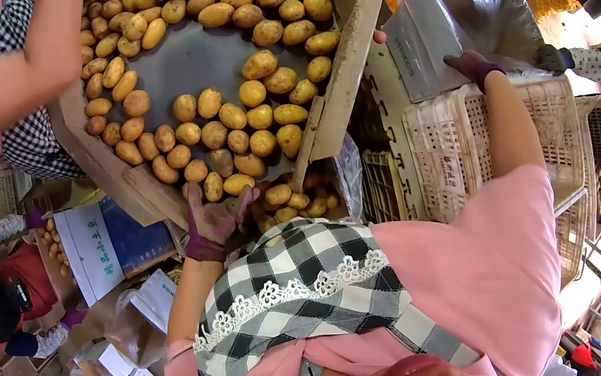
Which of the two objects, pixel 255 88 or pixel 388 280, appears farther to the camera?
pixel 255 88

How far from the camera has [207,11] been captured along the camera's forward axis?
324 mm

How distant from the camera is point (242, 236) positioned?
2.197 feet

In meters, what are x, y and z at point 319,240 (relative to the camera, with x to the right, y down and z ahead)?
(0.020, 0.055, 0.261)

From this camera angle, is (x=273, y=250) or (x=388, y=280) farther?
(x=273, y=250)

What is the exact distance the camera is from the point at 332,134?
36.2 centimetres

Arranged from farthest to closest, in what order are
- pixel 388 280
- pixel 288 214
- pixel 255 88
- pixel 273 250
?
1. pixel 288 214
2. pixel 255 88
3. pixel 273 250
4. pixel 388 280

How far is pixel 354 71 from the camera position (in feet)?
1.087

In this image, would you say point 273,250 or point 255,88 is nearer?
point 273,250

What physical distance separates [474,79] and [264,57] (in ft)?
1.194

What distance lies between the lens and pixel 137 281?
41.83 inches

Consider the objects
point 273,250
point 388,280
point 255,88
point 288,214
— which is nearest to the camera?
point 388,280

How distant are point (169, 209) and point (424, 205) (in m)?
0.670

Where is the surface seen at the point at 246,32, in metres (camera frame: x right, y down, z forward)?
(-0.097, -0.274, 0.375)

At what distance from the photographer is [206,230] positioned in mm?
384

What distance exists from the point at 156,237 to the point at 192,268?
688 mm

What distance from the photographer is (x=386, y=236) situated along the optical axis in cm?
24.9

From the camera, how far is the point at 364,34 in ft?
1.032

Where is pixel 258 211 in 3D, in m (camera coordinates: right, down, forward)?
(-0.102, 0.056, 0.613)

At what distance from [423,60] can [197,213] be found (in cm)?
57.5

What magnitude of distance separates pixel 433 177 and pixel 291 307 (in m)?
0.562

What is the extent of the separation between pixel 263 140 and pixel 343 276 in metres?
0.284

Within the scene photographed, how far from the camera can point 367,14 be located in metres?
0.303
